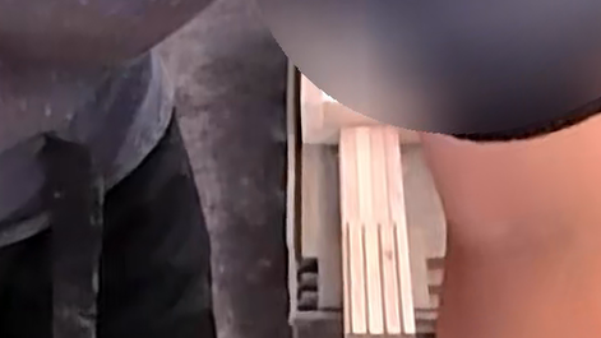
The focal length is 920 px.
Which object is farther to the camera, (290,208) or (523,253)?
(290,208)

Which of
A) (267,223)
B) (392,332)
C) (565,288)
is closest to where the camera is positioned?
(565,288)

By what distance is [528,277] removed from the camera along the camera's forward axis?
0.921ft

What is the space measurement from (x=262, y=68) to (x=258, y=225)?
301mm

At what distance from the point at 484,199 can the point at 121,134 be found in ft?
1.043

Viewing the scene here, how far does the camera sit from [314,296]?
1276mm

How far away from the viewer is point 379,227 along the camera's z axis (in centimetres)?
126.1

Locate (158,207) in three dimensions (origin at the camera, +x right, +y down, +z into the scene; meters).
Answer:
(-0.096, 0.026, 0.619)

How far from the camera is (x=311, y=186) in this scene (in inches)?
54.33

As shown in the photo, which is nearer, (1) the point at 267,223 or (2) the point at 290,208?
(2) the point at 290,208

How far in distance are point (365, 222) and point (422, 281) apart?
11.2 centimetres

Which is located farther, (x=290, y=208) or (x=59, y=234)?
(x=290, y=208)

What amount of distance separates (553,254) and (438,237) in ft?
3.563

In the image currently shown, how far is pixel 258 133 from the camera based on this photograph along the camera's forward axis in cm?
157.6

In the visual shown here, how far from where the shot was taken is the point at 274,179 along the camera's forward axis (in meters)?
1.547

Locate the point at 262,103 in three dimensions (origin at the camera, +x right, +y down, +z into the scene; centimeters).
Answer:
(-6.7, -11.4, 160.5)

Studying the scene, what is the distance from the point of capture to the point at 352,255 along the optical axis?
1.252 m

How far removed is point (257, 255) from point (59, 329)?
850 millimetres

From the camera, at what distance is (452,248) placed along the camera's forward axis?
12.75 inches

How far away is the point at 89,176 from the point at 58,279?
10.6 cm

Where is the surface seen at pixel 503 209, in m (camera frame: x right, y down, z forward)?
(0.063, 0.013, 0.286)

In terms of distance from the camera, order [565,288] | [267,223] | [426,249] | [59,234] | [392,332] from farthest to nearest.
[267,223]
[426,249]
[392,332]
[59,234]
[565,288]

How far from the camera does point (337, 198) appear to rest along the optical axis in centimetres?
134.2
